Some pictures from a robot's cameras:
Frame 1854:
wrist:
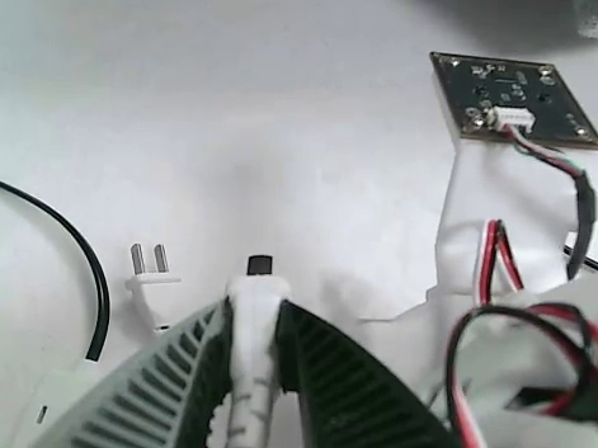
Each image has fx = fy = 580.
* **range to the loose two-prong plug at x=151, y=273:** 0.230 meters.
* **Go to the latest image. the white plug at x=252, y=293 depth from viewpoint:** 0.132 meters.
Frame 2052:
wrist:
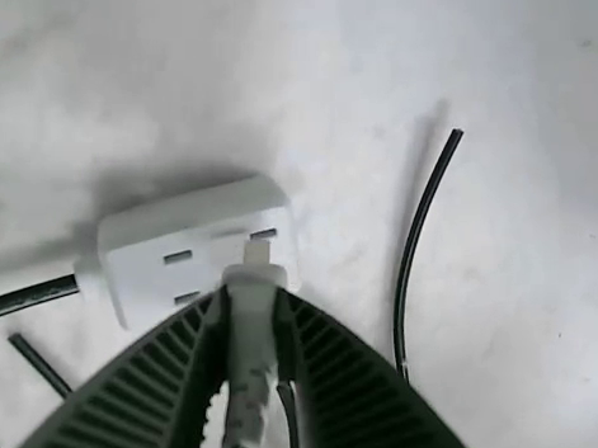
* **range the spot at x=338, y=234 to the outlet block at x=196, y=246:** 0.048 meters.
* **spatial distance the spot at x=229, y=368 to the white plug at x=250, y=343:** 0.007 meters.
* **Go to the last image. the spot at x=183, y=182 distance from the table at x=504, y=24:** 0.103 meters.
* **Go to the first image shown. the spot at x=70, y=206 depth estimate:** 0.245 meters.
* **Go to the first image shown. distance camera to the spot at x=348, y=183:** 0.254 meters.
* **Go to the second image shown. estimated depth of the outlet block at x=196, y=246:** 0.159 meters.
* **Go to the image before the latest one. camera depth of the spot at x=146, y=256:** 0.238 meters.
